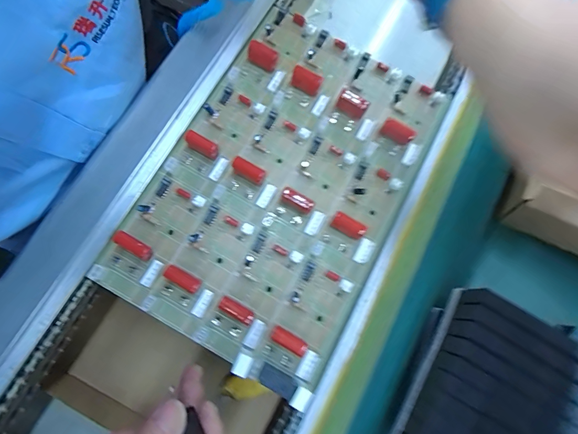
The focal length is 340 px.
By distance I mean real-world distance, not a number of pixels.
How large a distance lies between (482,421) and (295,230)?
16.7cm

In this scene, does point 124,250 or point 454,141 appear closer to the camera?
point 124,250

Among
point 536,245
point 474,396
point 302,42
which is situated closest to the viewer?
point 474,396

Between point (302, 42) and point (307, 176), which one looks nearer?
point (307, 176)

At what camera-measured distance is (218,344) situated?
25.3 cm

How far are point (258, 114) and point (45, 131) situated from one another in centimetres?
15.9

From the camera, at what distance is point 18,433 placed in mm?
323

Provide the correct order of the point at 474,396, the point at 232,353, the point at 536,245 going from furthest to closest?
the point at 536,245 → the point at 232,353 → the point at 474,396

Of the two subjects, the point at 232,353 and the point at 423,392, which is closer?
the point at 423,392

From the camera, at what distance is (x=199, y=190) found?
0.906ft

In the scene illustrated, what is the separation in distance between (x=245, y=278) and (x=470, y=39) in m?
0.207

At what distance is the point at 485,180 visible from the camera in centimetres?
29.2

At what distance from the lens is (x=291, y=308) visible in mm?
265

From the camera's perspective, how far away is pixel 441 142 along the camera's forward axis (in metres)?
0.302

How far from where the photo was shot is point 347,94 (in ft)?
0.947

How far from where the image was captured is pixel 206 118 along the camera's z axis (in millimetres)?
288

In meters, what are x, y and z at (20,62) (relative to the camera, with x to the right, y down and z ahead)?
(-0.164, -0.094, 0.199)

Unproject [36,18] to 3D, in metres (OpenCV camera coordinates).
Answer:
(-0.151, -0.119, 0.194)

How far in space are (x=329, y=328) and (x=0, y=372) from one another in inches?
9.08

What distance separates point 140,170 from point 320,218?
0.151 meters

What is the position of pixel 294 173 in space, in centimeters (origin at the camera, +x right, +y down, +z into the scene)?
(0.4, -3.7, 28.8)

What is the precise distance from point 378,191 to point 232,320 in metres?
0.159

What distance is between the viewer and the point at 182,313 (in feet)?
0.838
